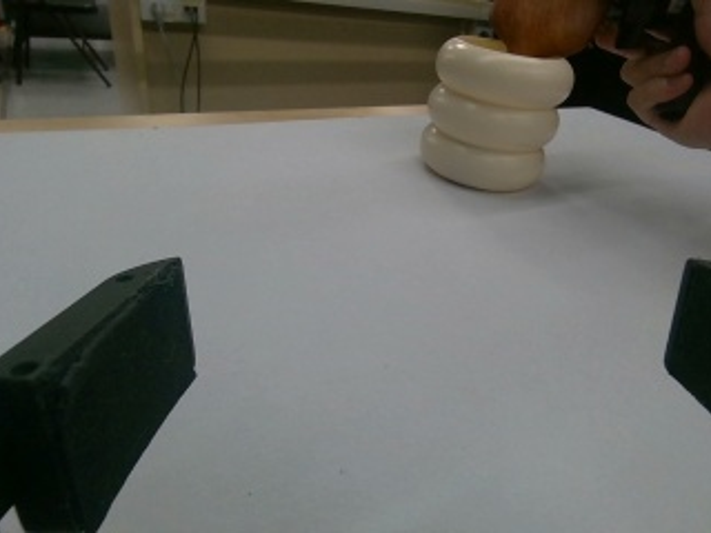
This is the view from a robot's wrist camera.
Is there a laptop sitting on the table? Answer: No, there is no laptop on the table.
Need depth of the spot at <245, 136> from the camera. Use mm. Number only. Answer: 419
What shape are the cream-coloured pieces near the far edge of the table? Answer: They are rounded rings, like doughnuts.
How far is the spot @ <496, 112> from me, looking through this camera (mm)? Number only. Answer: 343
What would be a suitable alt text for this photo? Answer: A gripper's view across a pale tabletop towards a stack of three glossy cream rings, with a hand and a brown rounded object at the upper right.
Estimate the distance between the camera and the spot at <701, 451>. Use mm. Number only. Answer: 183
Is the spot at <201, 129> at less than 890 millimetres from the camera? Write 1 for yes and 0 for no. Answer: 1
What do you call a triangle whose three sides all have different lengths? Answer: It is called a scalene triangle.
